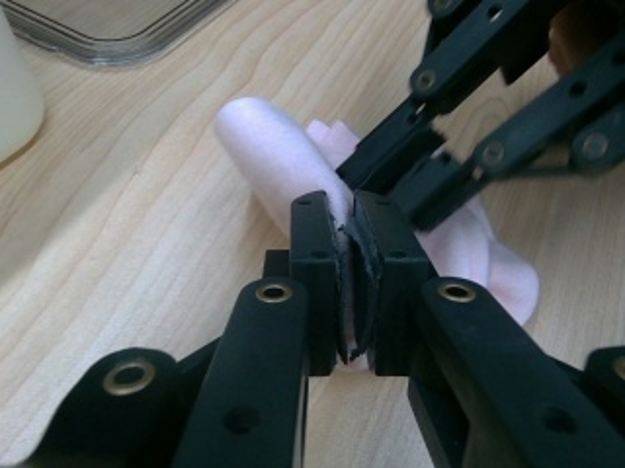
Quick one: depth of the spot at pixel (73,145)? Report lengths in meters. 0.173 meters
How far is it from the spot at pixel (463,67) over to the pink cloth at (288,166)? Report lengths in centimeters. 5.7 centimeters
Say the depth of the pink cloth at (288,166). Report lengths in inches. 4.3 inches
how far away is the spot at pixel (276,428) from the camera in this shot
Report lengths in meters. 0.046 meters
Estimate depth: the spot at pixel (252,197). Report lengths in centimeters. 16.6 centimeters
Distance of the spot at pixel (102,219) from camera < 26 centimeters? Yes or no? yes
